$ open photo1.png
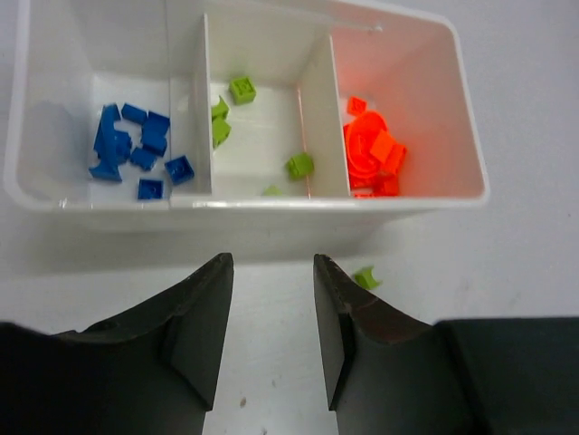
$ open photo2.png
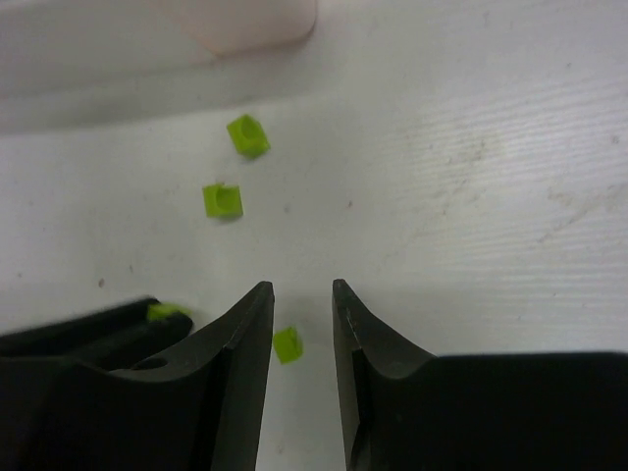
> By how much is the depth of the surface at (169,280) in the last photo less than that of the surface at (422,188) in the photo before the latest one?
5.7 centimeters
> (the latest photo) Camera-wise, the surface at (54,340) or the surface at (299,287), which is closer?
the surface at (54,340)
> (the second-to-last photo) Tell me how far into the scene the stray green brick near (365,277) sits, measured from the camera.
27.9 centimeters
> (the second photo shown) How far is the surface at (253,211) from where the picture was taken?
20.6 centimeters
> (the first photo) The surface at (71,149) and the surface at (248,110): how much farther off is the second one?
7.5 centimeters
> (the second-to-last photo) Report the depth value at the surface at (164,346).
6.7 centimeters
